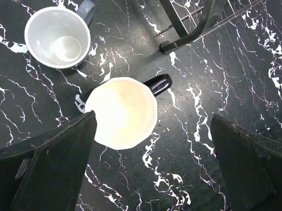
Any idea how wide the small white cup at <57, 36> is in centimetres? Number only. 6.9
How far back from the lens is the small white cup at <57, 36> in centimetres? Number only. 28.1
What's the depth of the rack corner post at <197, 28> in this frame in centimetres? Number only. 20.9
